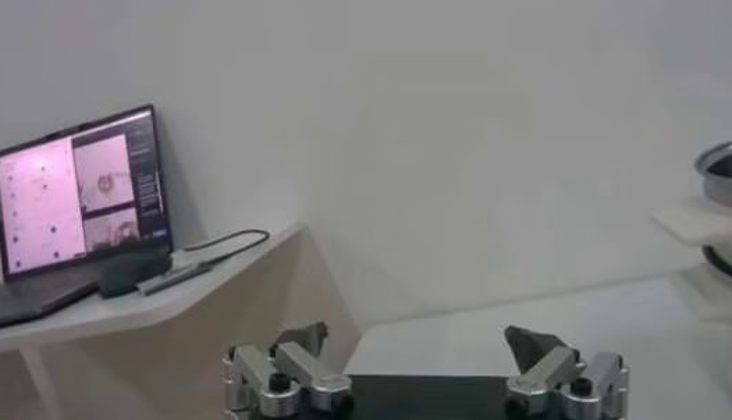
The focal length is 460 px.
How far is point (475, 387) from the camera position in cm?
15.9

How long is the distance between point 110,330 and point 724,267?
0.556 meters

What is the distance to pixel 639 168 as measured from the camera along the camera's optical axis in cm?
61.8

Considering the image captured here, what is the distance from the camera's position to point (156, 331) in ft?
3.015

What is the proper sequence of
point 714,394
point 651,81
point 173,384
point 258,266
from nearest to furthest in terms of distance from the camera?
point 714,394
point 651,81
point 258,266
point 173,384

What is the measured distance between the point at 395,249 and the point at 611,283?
33.2cm

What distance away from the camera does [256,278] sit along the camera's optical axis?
0.831 meters

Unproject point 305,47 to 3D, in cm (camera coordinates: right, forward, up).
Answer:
(-9.3, 72.7, 25.2)

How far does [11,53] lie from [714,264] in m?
1.123

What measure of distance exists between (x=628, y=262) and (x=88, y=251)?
0.900 meters

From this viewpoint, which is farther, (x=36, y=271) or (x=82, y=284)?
(x=36, y=271)

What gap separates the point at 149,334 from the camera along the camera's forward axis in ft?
3.036

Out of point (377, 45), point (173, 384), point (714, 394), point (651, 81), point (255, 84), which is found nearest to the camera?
point (714, 394)

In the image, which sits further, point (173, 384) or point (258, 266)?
point (173, 384)

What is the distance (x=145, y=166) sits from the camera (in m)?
0.820

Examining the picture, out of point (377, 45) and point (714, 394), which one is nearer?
point (714, 394)

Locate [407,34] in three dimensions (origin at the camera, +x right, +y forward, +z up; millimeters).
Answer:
(61, 678, 259)

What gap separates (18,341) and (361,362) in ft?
1.330

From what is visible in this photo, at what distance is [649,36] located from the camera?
0.584m

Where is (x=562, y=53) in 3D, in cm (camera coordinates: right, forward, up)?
(27.4, 62.0, 21.8)

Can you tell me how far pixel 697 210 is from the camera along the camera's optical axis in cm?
32.4

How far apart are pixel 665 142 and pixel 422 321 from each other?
1.443 feet

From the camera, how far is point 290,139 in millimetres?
764
